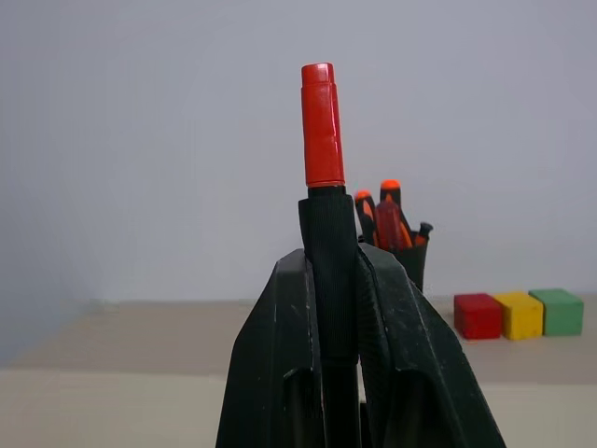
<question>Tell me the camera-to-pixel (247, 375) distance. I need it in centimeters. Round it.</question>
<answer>approximately 6 centimeters</answer>
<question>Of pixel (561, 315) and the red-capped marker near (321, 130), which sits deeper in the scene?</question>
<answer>pixel (561, 315)</answer>
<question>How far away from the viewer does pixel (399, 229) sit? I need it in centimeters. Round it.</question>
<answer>approximately 40 centimeters</answer>
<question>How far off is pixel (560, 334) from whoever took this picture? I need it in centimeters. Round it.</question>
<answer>approximately 41 centimeters</answer>
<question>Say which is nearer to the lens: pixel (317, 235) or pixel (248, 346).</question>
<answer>pixel (248, 346)</answer>
